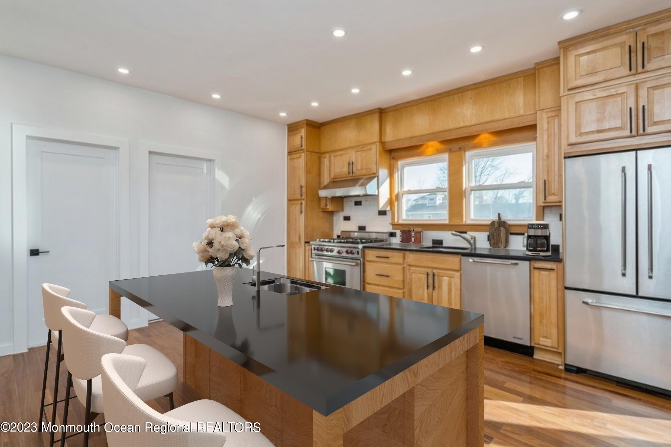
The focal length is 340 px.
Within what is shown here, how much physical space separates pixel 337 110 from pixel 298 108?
0.56 metres

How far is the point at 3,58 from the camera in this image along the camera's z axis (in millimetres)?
3177

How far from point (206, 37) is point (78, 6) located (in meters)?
0.87

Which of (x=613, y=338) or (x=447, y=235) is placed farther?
(x=447, y=235)

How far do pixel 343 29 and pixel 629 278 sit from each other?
9.67 feet

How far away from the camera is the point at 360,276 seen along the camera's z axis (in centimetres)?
437

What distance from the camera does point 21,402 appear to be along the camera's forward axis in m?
2.33

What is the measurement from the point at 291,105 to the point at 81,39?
7.54 ft

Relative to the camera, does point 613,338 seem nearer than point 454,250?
Yes

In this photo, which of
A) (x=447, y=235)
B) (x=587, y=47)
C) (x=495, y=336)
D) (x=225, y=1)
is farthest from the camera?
(x=447, y=235)

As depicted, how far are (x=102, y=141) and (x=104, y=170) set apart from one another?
0.32 meters

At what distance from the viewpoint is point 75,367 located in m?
1.32

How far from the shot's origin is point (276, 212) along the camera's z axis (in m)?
5.38

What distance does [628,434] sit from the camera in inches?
79.0

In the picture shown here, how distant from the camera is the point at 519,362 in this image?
9.99 ft

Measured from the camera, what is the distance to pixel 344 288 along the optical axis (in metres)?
2.10

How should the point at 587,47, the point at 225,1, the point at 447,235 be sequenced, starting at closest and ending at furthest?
the point at 225,1 < the point at 587,47 < the point at 447,235

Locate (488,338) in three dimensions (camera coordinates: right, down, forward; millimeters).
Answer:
(1546, 1166, 3452)

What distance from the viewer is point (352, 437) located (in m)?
1.22

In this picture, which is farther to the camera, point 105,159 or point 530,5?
point 105,159

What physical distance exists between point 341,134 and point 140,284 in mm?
3640

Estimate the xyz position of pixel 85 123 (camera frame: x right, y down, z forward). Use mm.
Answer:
(-2648, -1063, 3607)

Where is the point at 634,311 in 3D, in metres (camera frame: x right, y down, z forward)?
(2.26, 0.67, 2.58)
